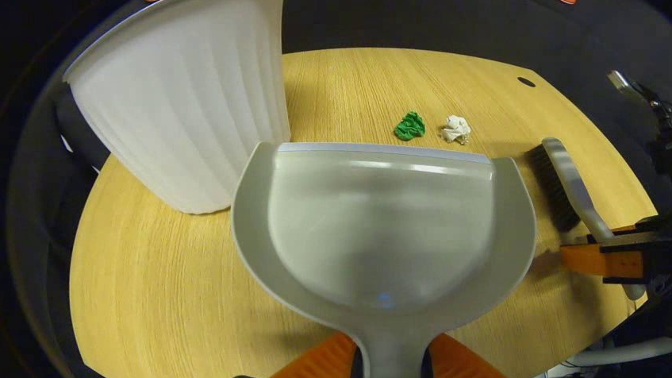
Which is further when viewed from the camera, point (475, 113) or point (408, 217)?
point (475, 113)

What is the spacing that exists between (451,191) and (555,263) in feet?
0.58

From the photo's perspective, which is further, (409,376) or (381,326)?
(381,326)

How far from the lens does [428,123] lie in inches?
12.74

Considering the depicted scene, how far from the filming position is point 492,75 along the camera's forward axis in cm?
43.9

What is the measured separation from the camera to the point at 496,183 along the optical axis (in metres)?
0.16

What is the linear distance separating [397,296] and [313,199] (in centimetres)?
9.4

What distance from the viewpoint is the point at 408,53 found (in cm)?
47.4

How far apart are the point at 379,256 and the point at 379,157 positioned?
0.255 ft

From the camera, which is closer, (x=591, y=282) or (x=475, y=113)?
(x=591, y=282)

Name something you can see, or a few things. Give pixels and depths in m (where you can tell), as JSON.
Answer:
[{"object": "translucent grey dustpan", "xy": [385, 221], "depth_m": 0.169}, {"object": "white ribbed garbage bin", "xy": [188, 102]}]

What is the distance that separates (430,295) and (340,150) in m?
0.13

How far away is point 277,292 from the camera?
0.12 metres

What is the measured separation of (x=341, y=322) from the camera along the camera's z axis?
0.371ft

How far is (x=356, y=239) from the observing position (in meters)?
0.17

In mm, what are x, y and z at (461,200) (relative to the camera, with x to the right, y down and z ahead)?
(88, 7, 164)

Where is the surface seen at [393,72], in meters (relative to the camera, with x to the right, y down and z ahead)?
(0.093, -0.247, 0.416)

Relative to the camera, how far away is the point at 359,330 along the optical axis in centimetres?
10.5
